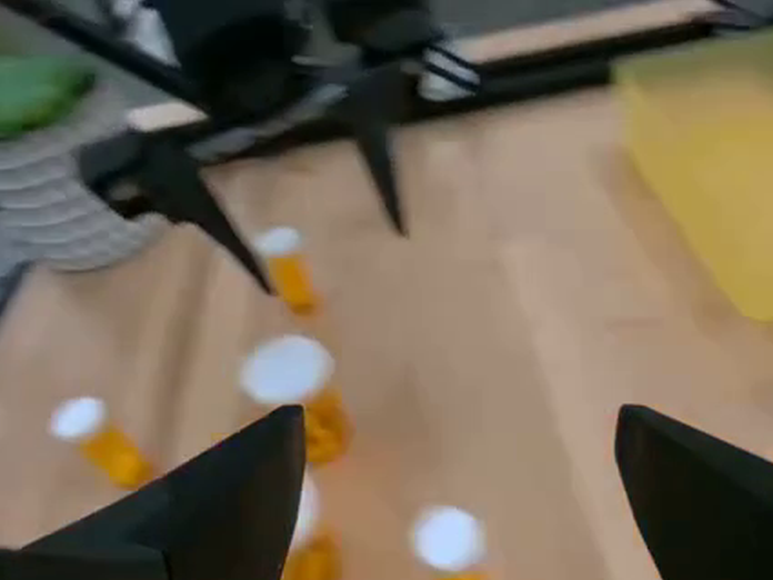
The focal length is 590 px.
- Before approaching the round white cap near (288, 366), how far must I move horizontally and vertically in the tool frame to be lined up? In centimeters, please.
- 7.1 cm to the left / 7.3 cm down
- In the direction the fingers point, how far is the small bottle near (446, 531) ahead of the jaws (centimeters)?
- 9.8 cm
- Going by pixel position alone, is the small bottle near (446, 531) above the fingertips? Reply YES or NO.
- NO
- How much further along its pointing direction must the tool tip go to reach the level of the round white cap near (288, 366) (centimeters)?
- 18.6 cm
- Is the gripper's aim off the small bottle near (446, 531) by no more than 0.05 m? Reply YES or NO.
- NO
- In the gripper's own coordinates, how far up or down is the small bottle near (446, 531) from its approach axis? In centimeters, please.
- 10.6 cm down
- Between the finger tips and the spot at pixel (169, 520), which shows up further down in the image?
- the spot at pixel (169, 520)
